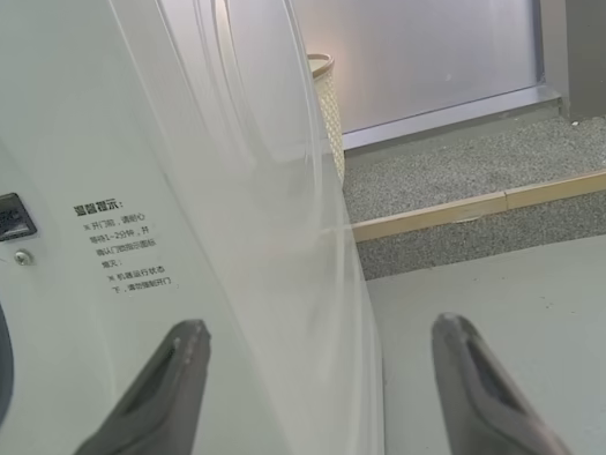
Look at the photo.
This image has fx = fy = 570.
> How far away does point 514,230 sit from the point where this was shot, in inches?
37.6 in from the camera.
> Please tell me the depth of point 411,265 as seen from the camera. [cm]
Looks like 99.9 cm.
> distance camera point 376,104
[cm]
It's roughly 123.4 cm from the lens.
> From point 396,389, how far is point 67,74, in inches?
~25.5 in
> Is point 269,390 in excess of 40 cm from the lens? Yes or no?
No.
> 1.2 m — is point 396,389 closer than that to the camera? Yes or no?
Yes.
